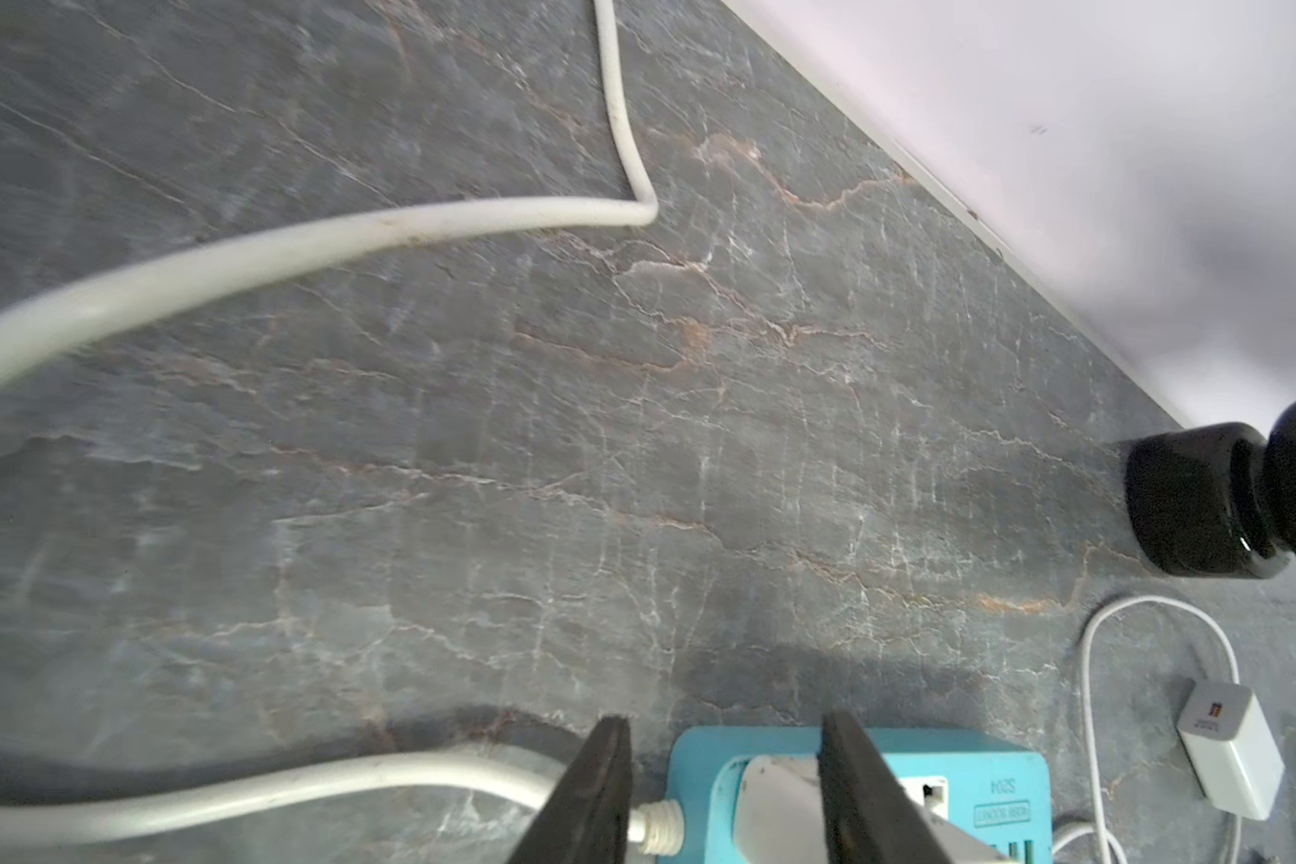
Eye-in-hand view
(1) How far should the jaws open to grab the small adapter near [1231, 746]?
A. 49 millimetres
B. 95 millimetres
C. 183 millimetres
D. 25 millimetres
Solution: A
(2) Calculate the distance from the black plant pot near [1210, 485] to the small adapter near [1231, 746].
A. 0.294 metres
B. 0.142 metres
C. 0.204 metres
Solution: B
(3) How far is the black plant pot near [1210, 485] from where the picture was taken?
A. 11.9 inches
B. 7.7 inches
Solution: A
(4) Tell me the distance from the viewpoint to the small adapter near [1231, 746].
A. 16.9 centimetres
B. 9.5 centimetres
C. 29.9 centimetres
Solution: C
